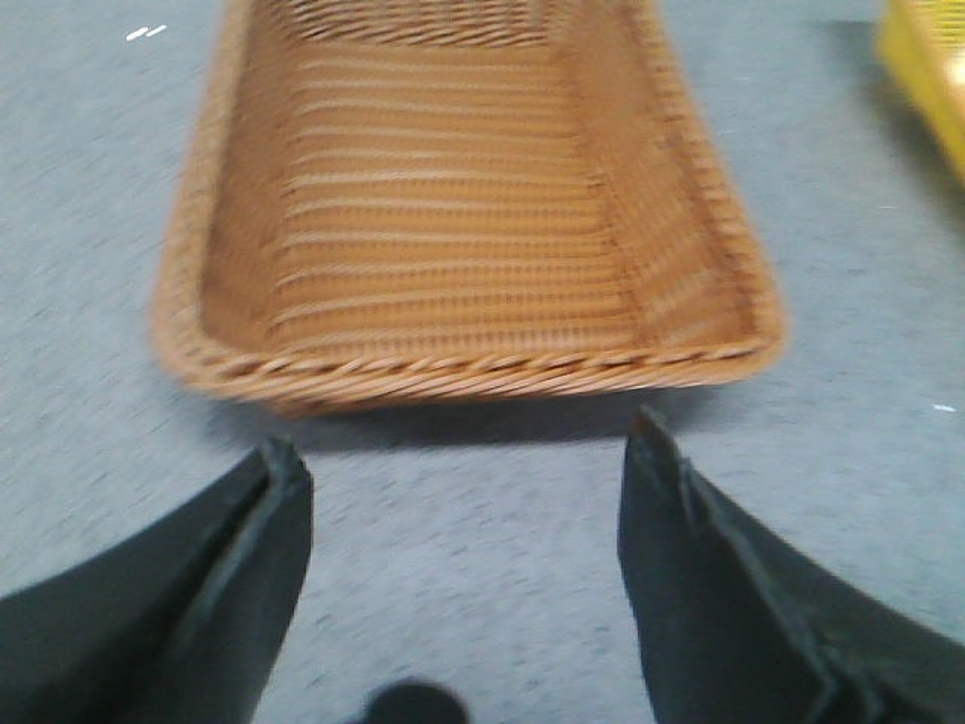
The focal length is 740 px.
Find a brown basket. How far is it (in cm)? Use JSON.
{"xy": [447, 199], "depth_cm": 39.7}
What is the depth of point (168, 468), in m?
0.296
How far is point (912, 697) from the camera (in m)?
0.060
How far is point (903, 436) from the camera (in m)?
0.350
